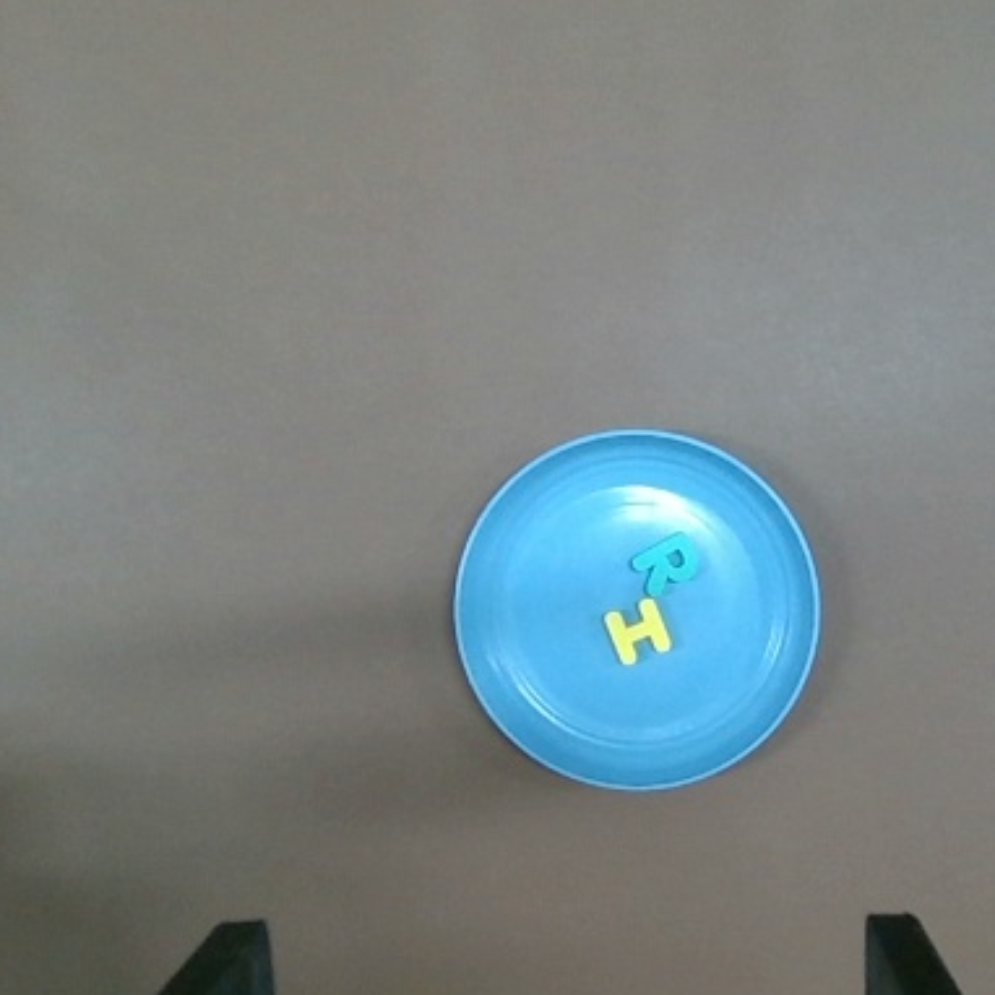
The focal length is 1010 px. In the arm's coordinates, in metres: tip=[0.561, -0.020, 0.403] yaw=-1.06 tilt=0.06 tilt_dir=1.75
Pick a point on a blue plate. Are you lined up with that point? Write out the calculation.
Blue plate: at (636, 597)
Spot straight below the gripper: (654, 603)
Error right in the picture ≈ -0.011 m
Error up in the picture ≈ 0.003 m
Picture right, in the arm's axes = (cos(yaw), sin(yaw)) = (cos(-1.06), sin(-1.06)) = (0.489, -0.872)
Picture up, in the arm's axes = (-sin(yaw), cos(yaw)) = (0.872, 0.489)
Move = error right × picture right + error up × picture up = -0.011 × (0.489, -0.872) + 0.003 × (0.872, 0.489) = (-0.003, 0.011) m
Goal = tip + move = (0.561, -0.020) + (-0.003, 0.011) = (0.558, -0.009) m
Distance to move = √((-0.003)² + 0.011²) = 0.011 m
Lined up (within 0.02 m)? 0.011 < 0.02, so yes
